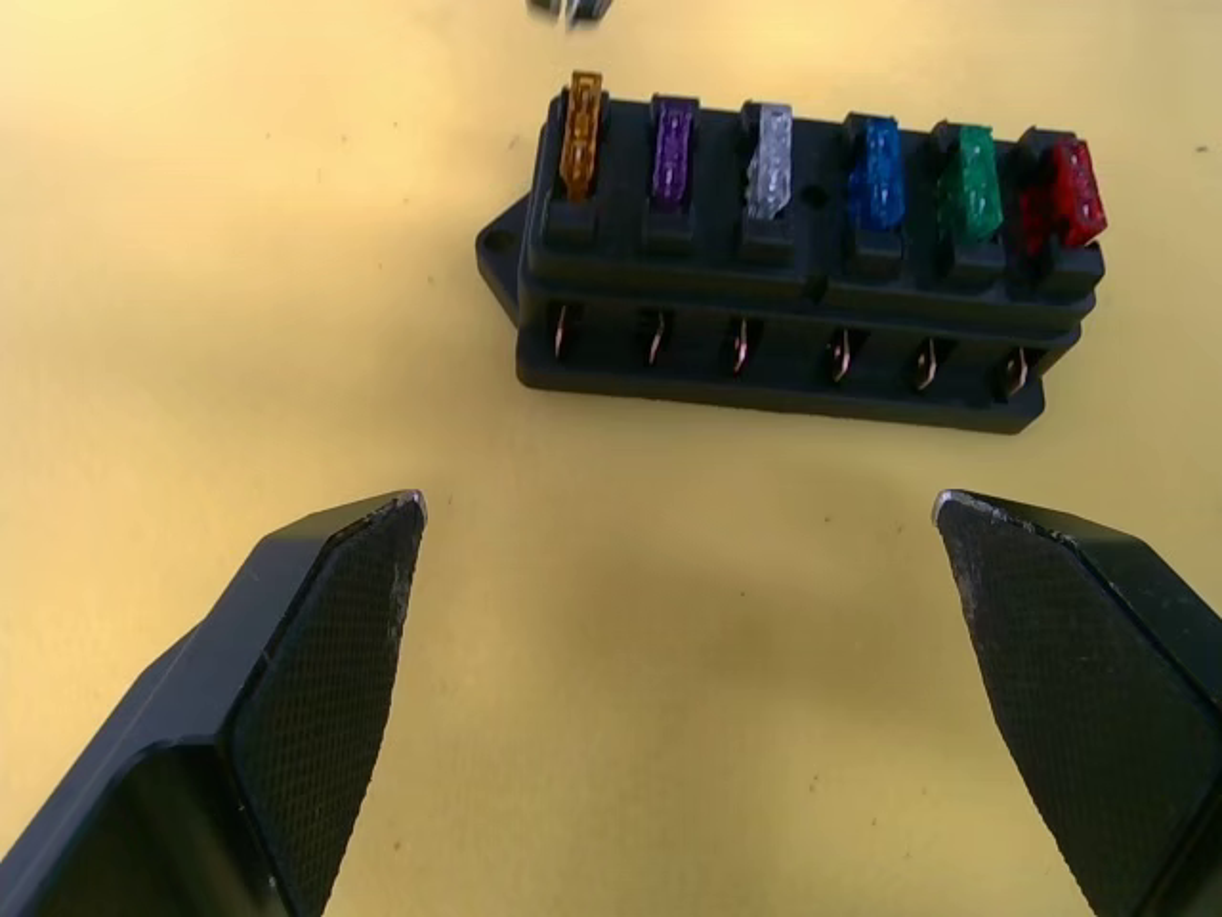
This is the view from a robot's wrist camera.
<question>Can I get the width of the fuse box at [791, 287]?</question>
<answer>4.8 centimeters</answer>
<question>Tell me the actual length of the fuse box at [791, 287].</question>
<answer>9.9 centimeters</answer>
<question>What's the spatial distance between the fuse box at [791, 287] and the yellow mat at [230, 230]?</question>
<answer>10.6 centimeters</answer>
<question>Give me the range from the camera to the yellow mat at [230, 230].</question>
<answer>14.5 centimeters</answer>
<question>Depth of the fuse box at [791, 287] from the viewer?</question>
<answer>11.4 centimeters</answer>
